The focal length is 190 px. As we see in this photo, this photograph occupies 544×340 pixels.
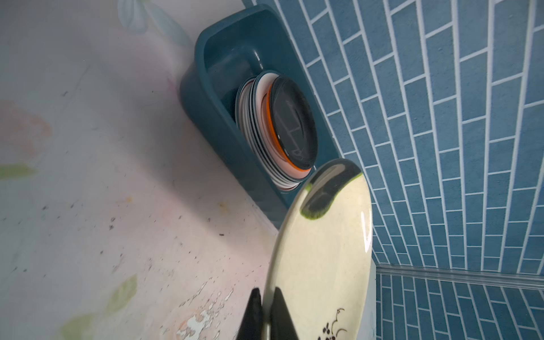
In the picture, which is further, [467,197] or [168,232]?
[467,197]

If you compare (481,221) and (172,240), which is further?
(481,221)

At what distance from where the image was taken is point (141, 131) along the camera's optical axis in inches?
7.75

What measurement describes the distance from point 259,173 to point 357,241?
0.124 m

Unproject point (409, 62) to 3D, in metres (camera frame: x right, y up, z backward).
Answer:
(0.280, 0.223, -0.368)

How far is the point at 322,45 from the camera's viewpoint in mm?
399

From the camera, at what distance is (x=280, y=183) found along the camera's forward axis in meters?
0.311

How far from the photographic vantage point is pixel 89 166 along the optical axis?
0.163 meters

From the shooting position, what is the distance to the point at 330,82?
1.449 ft

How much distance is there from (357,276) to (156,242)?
20.0cm

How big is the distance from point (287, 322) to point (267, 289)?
17 mm

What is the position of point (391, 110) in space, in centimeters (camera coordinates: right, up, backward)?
(29.2, 16.1, -43.8)

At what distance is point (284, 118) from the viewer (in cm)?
31.3

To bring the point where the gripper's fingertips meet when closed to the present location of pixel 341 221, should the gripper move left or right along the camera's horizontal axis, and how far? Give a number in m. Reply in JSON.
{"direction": "right", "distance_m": 0.064}

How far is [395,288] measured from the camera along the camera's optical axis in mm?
839

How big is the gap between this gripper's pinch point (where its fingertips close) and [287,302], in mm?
21

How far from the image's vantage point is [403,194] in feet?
1.925

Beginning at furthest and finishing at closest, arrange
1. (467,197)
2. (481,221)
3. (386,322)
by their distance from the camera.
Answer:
(386,322)
(481,221)
(467,197)

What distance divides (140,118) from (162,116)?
0.076 feet

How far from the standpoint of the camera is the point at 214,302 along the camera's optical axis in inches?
9.11

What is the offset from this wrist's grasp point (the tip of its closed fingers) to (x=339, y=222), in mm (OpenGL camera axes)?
(61, 23, -60)

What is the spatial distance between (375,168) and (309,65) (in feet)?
1.086

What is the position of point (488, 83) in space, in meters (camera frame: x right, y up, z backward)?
(0.409, 0.176, -0.349)

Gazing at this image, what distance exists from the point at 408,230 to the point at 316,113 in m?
0.582

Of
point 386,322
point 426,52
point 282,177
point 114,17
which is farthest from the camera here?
point 386,322

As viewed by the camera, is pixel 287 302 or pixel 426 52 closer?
pixel 287 302

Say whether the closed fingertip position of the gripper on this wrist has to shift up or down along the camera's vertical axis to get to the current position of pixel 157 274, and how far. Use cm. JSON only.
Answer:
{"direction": "down", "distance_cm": 3.1}
